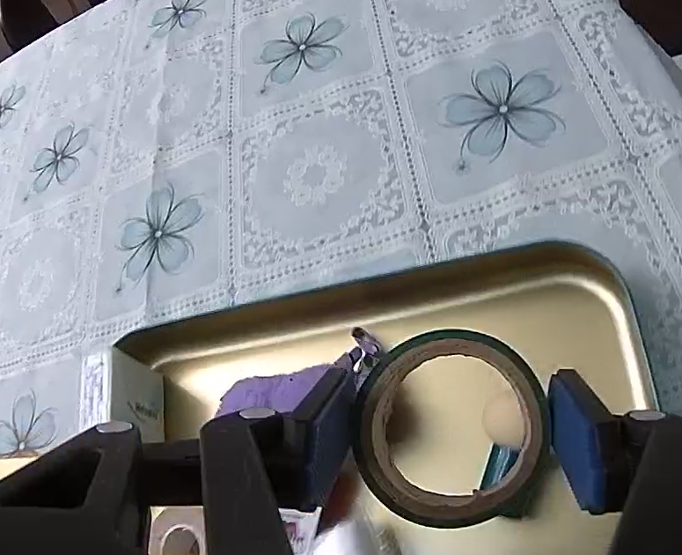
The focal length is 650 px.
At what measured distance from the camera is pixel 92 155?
1.763 ft

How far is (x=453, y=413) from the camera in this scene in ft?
1.006

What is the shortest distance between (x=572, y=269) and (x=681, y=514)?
0.855 ft

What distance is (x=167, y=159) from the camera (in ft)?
1.611

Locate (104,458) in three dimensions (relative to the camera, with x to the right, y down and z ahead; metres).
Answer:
(-0.034, 0.026, 0.087)

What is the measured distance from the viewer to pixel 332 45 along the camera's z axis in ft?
1.575

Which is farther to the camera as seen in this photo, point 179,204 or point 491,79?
point 179,204

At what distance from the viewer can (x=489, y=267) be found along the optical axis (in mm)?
323

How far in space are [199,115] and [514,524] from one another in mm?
376

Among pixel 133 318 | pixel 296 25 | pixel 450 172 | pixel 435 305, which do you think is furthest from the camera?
pixel 296 25

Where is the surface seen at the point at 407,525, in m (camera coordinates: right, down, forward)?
(0.028, 0.117, 0.296)

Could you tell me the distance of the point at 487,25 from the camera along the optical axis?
0.429 m

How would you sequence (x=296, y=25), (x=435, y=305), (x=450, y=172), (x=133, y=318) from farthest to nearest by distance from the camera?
(x=296, y=25) > (x=133, y=318) > (x=450, y=172) > (x=435, y=305)

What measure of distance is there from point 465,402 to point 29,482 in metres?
0.252

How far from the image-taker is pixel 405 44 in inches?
17.73

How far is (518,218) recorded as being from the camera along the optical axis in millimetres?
351

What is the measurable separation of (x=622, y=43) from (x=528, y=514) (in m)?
0.294

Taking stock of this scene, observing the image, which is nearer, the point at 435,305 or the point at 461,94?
the point at 435,305

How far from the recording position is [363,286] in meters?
0.341

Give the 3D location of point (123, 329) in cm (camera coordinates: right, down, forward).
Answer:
(-14.8, 3.6, 42.9)

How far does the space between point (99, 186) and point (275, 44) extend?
184 mm

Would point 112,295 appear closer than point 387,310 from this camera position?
No

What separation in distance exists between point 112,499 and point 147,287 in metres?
0.376
